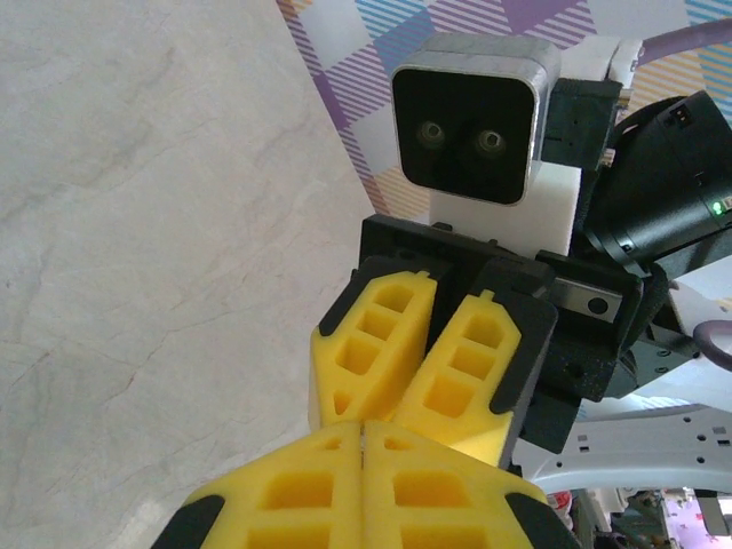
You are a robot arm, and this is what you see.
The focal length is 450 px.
**At what distance from the camera does the surface at (450, 187) appear, in inches? Reply in plain English.**
I'd say 5.7 inches.

**What's the camera depth reading for the surface at (615, 64), in inches? Reply in plain English.**
4.7 inches or so.

**What's the distance to the surface at (678, 485) from the camera position, in inches? Reply in plain English.**
The camera is 14.5 inches from the surface at (678, 485).

**Distance from the surface at (678, 485) to the surface at (450, 187), in inches? Reply in plain English.**
Close to 15.1 inches.

**Tell which is farther away: the surface at (387, 18) or the surface at (603, 31). Reply in plain English.**
Looks like the surface at (387, 18).

**what depth is the surface at (381, 300) at
[inches] Reply in plain English.**
Roughly 5.5 inches.

